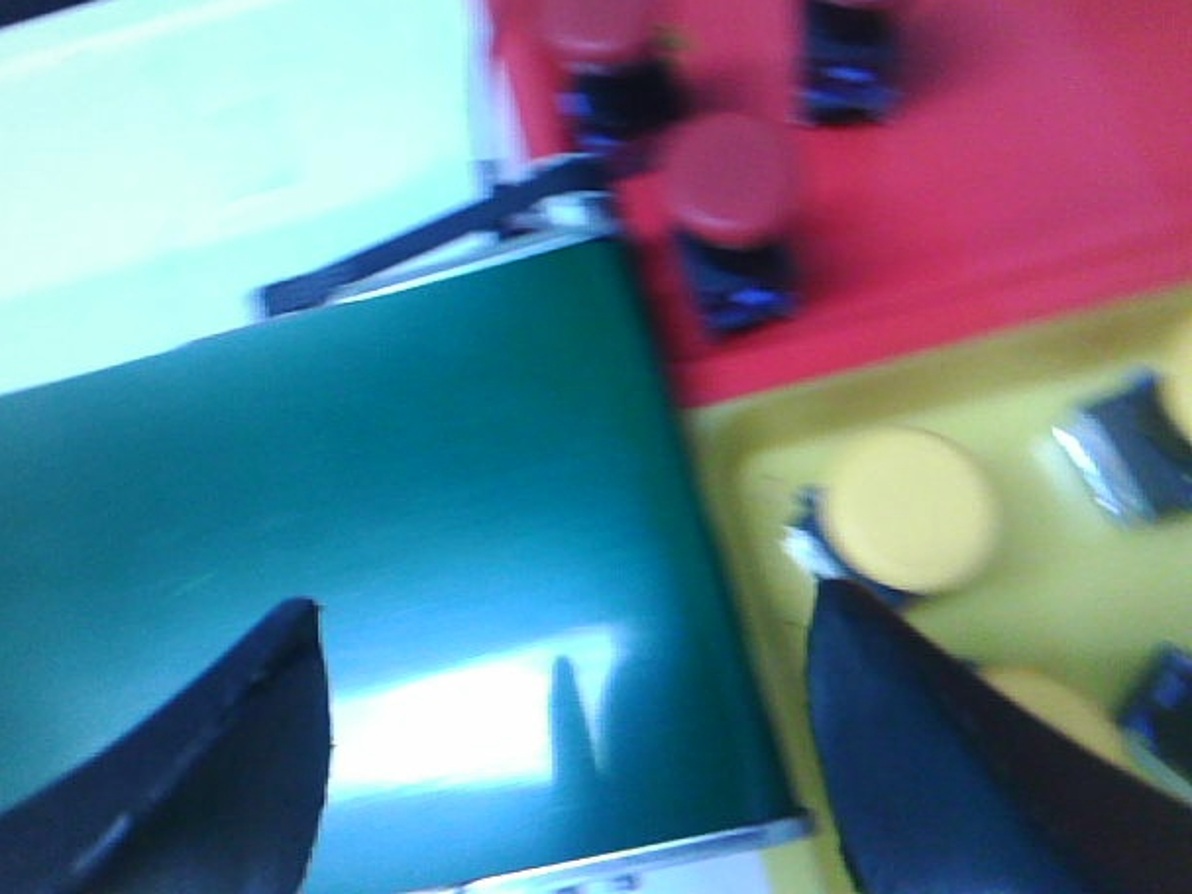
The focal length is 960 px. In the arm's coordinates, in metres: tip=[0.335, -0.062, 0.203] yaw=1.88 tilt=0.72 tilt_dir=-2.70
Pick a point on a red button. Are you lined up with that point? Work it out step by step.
Red button: pixel (731, 162)
Where the gripper would land if lowered straight down: (641, 710)
Gap right in the image ≈ 0.030 m
Gap up in the image ≈ 0.136 m
Image right, in the arm's axes = (cos(yaw), sin(yaw)) = (cos(1.88), sin(1.88)) = (-0.304, 0.953)
Image up, in the arm's axes = (-sin(yaw), cos(yaw)) = (-0.953, -0.304)
Move = gap right × image right + gap up × image up = 0.030 × (-0.304, 0.953) + 0.136 × (-0.953, -0.304) = (-0.139, -0.013) m
New position = tip + move = (0.335, -0.062) + (-0.139, -0.013) = (0.196, -0.075) m
Distance to move = √((-0.139)² + (-0.013)²) = 0.140 m
Lined up (within 0.02 m)? 0.140 ≥ 0.02, so no
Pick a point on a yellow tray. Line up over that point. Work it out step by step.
Yellow tray: pixel (1077, 598)
Where the gripper would land if lowered straight down: (641, 710)
Gap right in the image ≈ 0.126 m
Gap up in the image ≈ 0.032 m
Image right, in the arm's axes = (cos(yaw), sin(yaw)) = (cos(1.88), sin(1.88)) = (-0.304, 0.953)
Image up, in the arm's axes = (-sin(yaw), cos(yaw)) = (-0.953, -0.304)
Move = gap right × image right + gap up × image up = 0.126 × (-0.304, 0.953) + 0.032 × (-0.953, -0.304) = (-0.069, 0.110) m
New position = tip + move = (0.335, -0.062) + (-0.069, 0.110) = (0.266, 0.048) m
Distance to move = √((-0.069)² + 0.110²) = 0.130 m
Already lined up (within 0.02 m)? 0.130 ≥ 0.02, so no
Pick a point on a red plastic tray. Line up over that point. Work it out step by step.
Red plastic tray: pixel (1020, 195)
Where the gripper would land if lowered straight down: (641, 710)
Gap right in the image ≈ 0.129 m
Gap up in the image ≈ 0.164 m
Image right, in the arm's axes = (cos(yaw), sin(yaw)) = (cos(1.88), sin(1.88)) = (-0.304, 0.953)
Image up, in the arm's axes = (-sin(yaw), cos(yaw)) = (-0.953, -0.304)
Move = gap right × image right + gap up × image up = 0.129 × (-0.304, 0.953) + 0.164 × (-0.953, -0.304) = (-0.196, 0.073) m
New position = tip + move = (0.335, -0.062) + (-0.196, 0.073) = (0.139, 0.011) m
Distance to move = √((-0.196)² + 0.073²) = 0.209 m
Already lined up (within 0.02 m)? 0.209 ≥ 0.02, so no
